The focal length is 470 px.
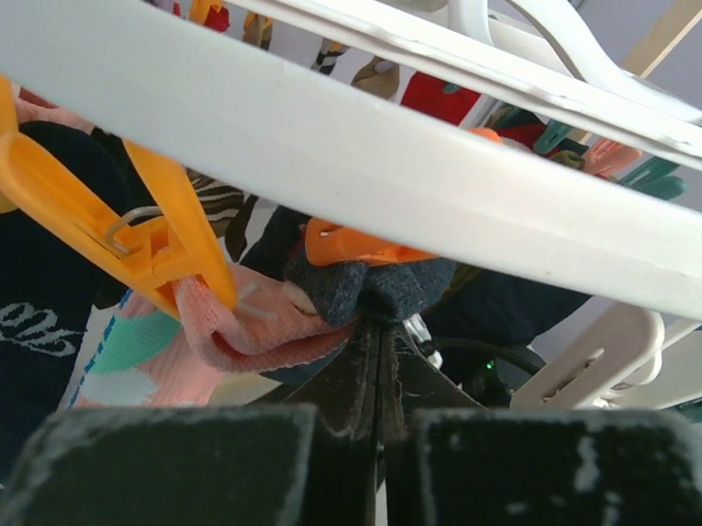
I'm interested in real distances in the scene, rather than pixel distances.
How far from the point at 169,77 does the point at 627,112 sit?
0.18 m

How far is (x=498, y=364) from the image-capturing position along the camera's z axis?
0.35 m

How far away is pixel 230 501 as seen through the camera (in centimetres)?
3.0

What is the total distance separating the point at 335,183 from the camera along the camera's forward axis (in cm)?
7.6

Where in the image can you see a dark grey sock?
(381, 296)

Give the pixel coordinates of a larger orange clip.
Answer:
(105, 220)

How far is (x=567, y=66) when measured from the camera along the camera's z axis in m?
0.23

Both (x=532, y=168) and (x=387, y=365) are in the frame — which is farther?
(x=387, y=365)

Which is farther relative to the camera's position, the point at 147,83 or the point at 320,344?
the point at 320,344

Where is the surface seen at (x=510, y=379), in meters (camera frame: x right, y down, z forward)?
(0.118, 0.086, 0.339)

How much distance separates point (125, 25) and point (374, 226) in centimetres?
4.8

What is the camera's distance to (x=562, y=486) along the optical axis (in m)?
0.03

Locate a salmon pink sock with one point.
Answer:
[247,329]

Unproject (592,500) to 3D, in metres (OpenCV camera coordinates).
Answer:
(0.015, 0.015, 0.029)

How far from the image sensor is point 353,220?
0.08 metres

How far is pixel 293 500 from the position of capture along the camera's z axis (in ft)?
0.10

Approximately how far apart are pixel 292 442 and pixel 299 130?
5.3 cm

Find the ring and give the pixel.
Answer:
[411,186]

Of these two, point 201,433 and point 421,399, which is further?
point 421,399

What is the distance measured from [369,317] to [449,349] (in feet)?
0.89

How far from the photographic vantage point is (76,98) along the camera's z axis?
77 millimetres
